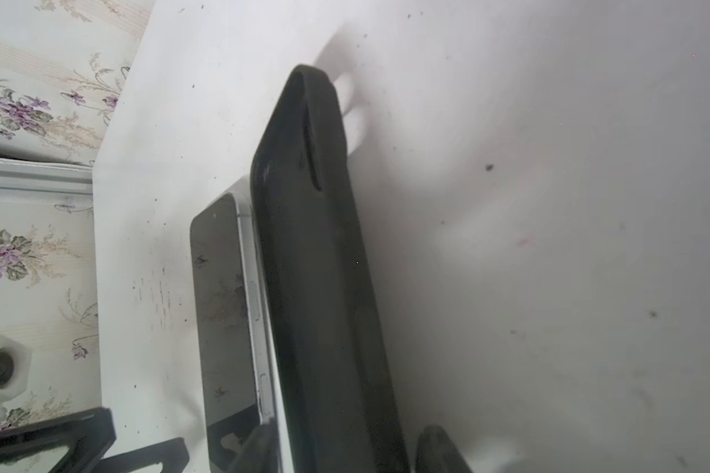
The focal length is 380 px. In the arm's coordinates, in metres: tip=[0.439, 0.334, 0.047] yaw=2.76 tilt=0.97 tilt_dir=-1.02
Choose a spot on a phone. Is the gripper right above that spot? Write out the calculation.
Phone: at (230, 311)
Going straight down, the gripper lands at: (378, 427)
Gap right in the picture ≈ -0.116 m
Gap up in the picture ≈ 0.014 m
Picture right, in the arm's axes = (cos(yaw), sin(yaw)) = (cos(2.76), sin(2.76)) = (-0.928, 0.372)
Picture up, in the arm's axes = (-sin(yaw), cos(yaw)) = (-0.372, -0.928)
Move = gap right × picture right + gap up × picture up = -0.116 × (-0.928, 0.372) + 0.014 × (-0.372, -0.928) = (0.102, -0.056) m
Goal = tip + move = (0.439, 0.334) + (0.102, -0.056) = (0.541, 0.278) m
Distance to move = √(0.102² + (-0.056)²) = 0.116 m
Lined up (within 0.02 m)? 0.116 ≥ 0.02, so no
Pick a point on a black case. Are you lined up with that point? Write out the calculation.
Black case: at (321, 325)
Going straight down, the gripper lands at: (378, 427)
Gap right in the picture ≈ -0.036 m
Gap up in the picture ≈ 0.019 m
Picture right, in the arm's axes = (cos(yaw), sin(yaw)) = (cos(2.76), sin(2.76)) = (-0.928, 0.372)
Picture up, in the arm's axes = (-sin(yaw), cos(yaw)) = (-0.372, -0.928)
Move = gap right × picture right + gap up × picture up = -0.036 × (-0.928, 0.372) + 0.019 × (-0.372, -0.928) = (0.026, -0.031) m
Goal = tip + move = (0.439, 0.334) + (0.026, -0.031) = (0.465, 0.303) m
Distance to move = √(0.026² + (-0.031)²) = 0.040 m
Lined up (within 0.02 m)? 0.040 ≥ 0.02, so no
